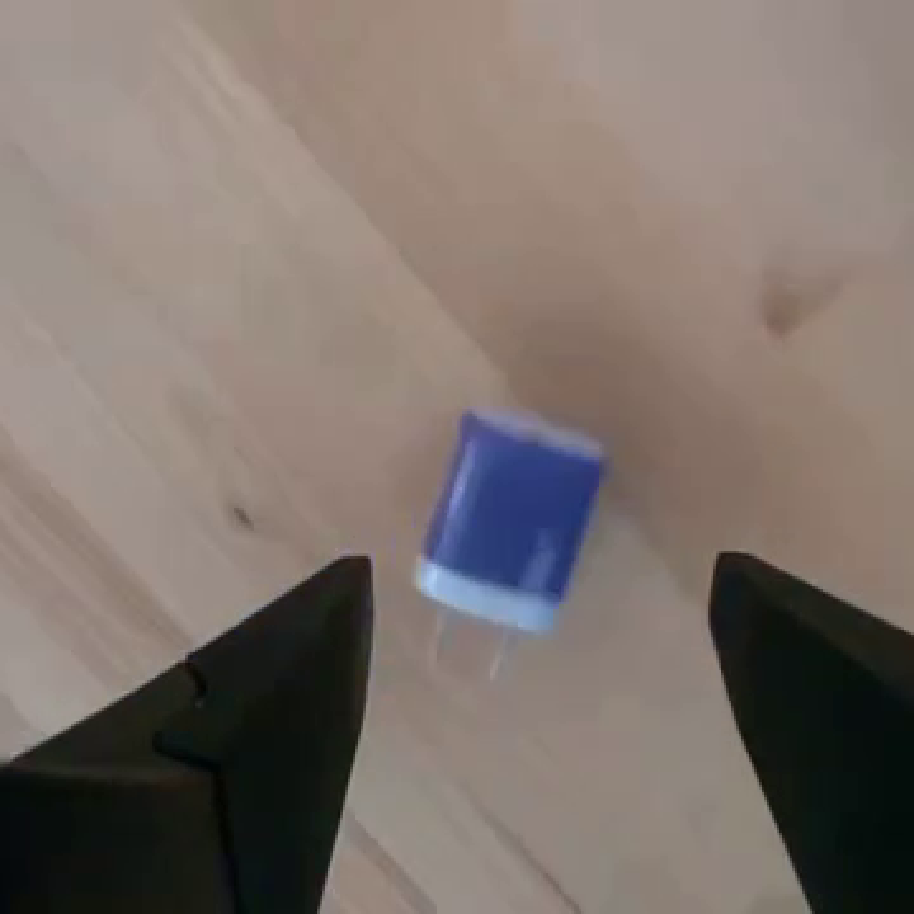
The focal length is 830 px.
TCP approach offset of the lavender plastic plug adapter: 0.037 m
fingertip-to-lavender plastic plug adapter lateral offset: left 0.003 m
